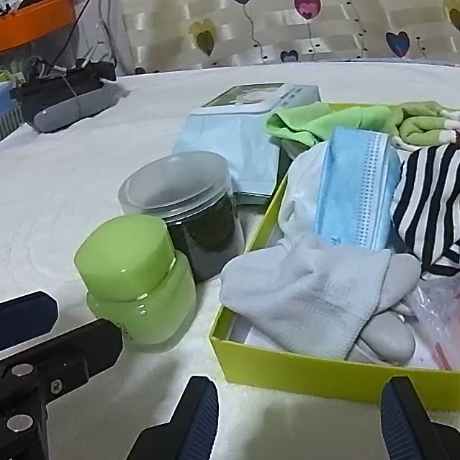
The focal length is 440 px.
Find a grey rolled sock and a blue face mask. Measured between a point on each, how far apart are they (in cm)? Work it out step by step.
Grey rolled sock: at (319, 290), depth ≈ 17.1 cm
Blue face mask: at (356, 186), depth ≈ 22.0 cm
Offset in the image plane ≈ 5.5 cm
Depth offset = 22.0 − 17.1 = 4.9 cm
Straight-line distance = √(offset in the image plane² + depth offset²) = √(5.5² + 4.9²) = 7.4 cm
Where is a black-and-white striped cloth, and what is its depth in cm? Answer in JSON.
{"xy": [450, 204], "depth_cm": 22.0}
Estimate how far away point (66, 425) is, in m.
0.198
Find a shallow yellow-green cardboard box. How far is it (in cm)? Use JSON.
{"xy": [370, 373], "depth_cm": 17.6}
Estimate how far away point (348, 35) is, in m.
0.757
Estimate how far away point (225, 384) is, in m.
0.211
